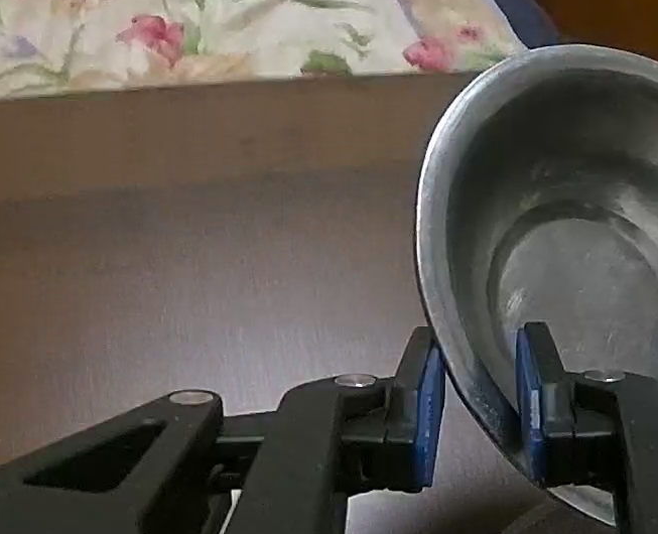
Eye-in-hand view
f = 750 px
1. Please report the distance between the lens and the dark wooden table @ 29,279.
29.9 cm.
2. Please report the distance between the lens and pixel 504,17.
109.4 cm.
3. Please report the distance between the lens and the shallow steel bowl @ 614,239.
21.1 cm.
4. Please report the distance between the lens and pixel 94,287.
30.3 cm.
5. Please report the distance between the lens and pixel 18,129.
35.7 cm.
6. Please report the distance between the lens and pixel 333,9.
102.2 cm.
